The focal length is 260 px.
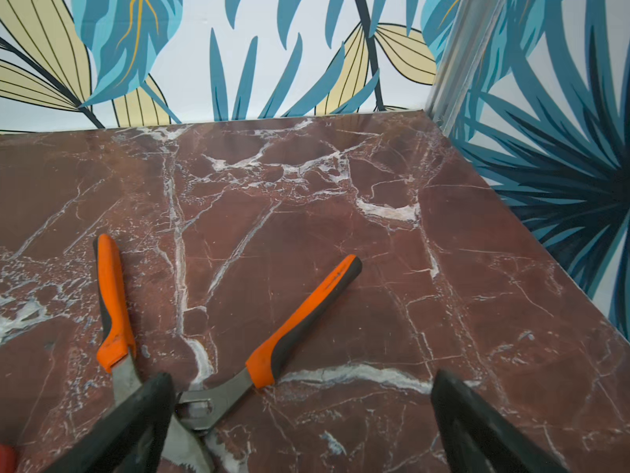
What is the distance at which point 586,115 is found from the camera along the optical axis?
0.27 meters

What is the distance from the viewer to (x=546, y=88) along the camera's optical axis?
30.4 cm

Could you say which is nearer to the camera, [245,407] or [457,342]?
[245,407]

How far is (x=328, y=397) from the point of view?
6.71 inches

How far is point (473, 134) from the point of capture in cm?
41.2

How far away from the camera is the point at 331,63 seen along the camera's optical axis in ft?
1.26

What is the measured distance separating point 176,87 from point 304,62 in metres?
0.19

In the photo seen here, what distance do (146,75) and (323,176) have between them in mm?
280

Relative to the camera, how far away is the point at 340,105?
17.01 inches

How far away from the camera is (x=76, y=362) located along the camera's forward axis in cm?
17.0

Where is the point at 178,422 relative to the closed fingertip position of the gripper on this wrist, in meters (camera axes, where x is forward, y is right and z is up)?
(0.051, -0.072, -0.048)

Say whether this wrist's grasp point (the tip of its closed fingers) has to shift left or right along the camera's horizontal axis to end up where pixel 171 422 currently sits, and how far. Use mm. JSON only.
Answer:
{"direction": "left", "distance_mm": 76}

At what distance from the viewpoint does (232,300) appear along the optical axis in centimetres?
20.6

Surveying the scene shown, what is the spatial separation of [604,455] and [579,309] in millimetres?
96

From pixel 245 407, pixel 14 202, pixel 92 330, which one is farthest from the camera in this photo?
pixel 14 202

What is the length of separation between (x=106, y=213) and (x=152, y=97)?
0.658 feet

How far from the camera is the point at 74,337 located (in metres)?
0.18

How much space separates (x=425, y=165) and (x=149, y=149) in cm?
34.2

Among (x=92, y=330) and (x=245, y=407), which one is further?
(x=92, y=330)

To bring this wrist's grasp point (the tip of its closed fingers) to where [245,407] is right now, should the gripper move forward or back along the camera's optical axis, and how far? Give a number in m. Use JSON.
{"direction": "forward", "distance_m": 0.067}

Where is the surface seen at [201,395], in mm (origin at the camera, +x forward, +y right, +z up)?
(158, -70, -90)

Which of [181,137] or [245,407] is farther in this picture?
[181,137]

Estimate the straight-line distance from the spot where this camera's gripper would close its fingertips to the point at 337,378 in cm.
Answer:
9.2

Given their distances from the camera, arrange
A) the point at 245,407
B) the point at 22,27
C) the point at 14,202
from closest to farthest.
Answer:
the point at 245,407 → the point at 14,202 → the point at 22,27

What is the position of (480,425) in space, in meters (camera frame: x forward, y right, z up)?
(0.075, 0.044, -0.048)

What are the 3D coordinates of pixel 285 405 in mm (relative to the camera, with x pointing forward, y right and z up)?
(166, -19, -98)

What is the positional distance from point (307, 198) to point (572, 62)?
294 mm
